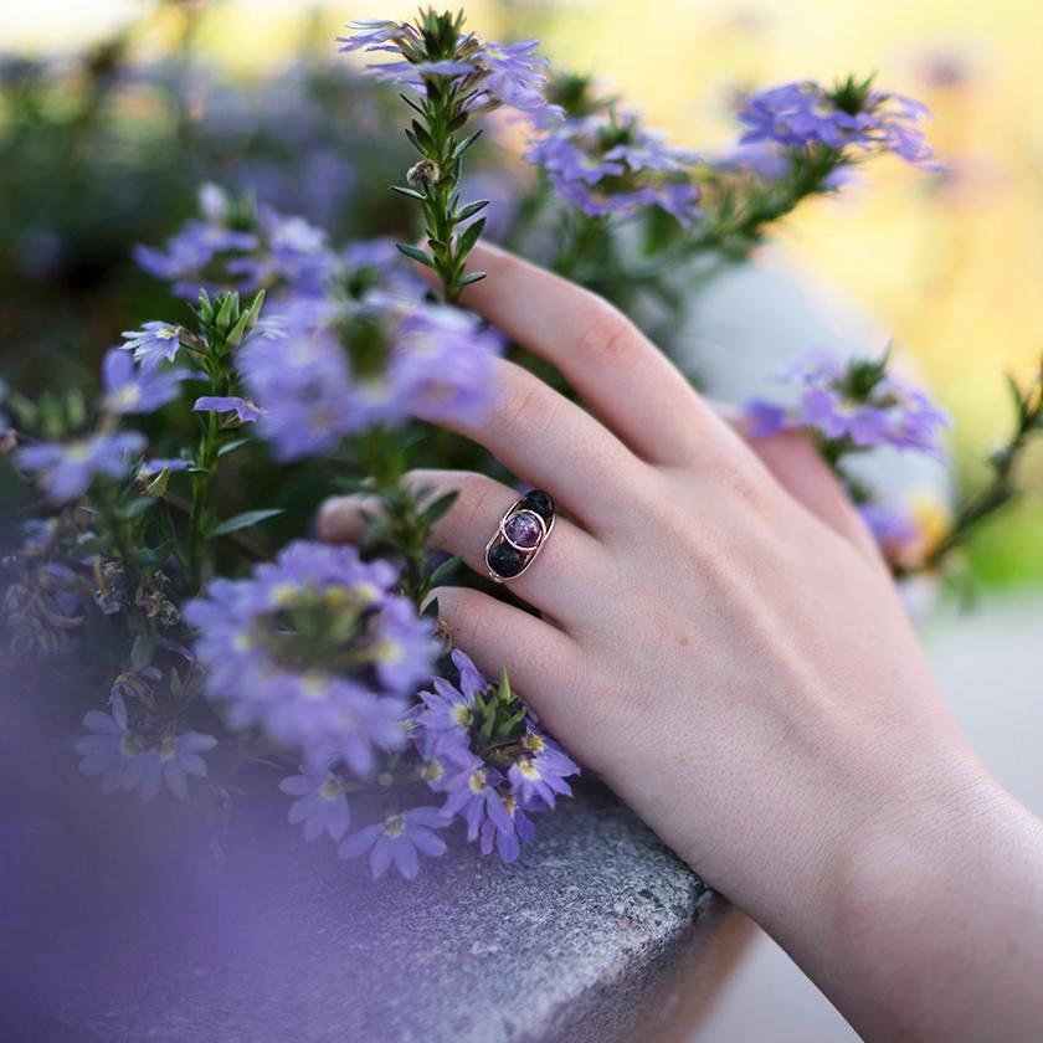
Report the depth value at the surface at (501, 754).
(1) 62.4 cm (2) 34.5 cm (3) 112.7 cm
(2) 34.5 cm
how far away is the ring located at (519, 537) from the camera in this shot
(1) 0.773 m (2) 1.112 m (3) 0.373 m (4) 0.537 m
(3) 0.373 m
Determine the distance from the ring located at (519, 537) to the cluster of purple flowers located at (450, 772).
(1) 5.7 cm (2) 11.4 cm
(1) 5.7 cm
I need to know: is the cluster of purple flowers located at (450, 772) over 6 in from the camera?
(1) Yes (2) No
(1) Yes
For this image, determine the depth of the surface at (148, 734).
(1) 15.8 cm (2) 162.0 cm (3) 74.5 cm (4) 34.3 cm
(4) 34.3 cm
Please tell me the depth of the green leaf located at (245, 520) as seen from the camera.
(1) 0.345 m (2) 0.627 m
(1) 0.345 m
